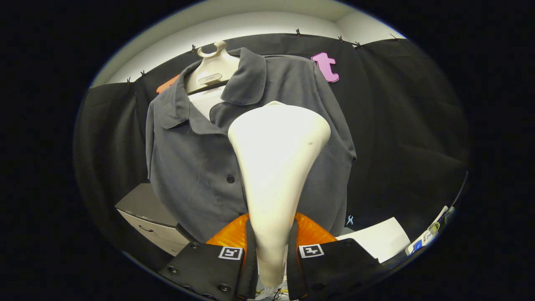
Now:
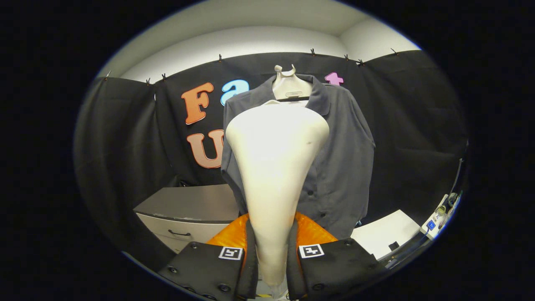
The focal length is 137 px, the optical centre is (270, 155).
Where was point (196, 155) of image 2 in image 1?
hidden
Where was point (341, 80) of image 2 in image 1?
[332, 61]
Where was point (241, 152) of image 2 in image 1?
moved
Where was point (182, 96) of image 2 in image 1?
[157, 90]
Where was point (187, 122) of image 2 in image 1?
hidden
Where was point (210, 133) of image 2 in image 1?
hidden
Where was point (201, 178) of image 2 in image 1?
hidden
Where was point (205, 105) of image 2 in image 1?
hidden
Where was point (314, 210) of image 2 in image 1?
hidden
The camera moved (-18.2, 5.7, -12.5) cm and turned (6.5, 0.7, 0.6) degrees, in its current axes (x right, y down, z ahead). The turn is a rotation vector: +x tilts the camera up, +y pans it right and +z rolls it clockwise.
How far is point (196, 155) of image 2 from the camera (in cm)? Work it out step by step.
In image 1: hidden, so can't triangulate
Estimated depth ~ 100.2 cm
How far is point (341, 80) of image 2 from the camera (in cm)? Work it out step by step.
In image 1: (332, 61)
Lens distortion: too large to triangulate
Estimated depth ~ 88.2 cm
